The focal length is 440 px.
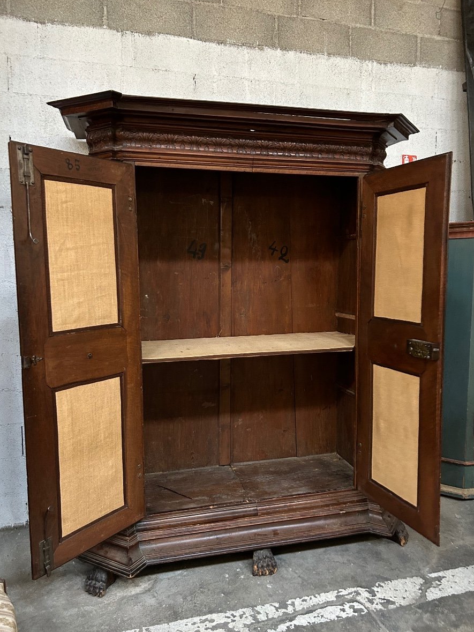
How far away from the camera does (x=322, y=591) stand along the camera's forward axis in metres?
1.75

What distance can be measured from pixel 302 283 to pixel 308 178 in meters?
0.57

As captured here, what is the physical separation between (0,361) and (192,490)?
1132 millimetres

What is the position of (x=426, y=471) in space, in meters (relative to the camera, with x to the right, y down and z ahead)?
(0.72, 0.59, 1.66)

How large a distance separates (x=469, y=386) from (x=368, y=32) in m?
2.04

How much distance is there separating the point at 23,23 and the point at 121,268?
1.35 m

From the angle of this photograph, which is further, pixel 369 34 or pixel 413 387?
pixel 369 34

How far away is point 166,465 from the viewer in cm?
233

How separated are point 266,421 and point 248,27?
210cm

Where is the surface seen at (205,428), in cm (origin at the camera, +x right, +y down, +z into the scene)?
(-17, 61, 238)

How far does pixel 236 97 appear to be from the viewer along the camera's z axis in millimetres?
2307

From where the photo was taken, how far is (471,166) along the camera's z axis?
2.51m

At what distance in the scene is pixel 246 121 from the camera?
170 centimetres

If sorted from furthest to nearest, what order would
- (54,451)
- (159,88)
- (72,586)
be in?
(159,88) > (72,586) > (54,451)

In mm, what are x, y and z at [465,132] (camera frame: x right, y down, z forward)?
(1380, -1108, 2638)

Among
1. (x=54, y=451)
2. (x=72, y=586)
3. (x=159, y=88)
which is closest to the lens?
(x=54, y=451)

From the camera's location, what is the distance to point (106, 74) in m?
2.15

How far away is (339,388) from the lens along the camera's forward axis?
2.48 metres

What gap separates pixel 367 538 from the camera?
2092 millimetres

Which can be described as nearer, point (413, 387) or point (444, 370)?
point (413, 387)

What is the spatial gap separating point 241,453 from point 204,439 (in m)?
0.23

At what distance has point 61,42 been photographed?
6.82 feet

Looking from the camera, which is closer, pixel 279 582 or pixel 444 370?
pixel 279 582
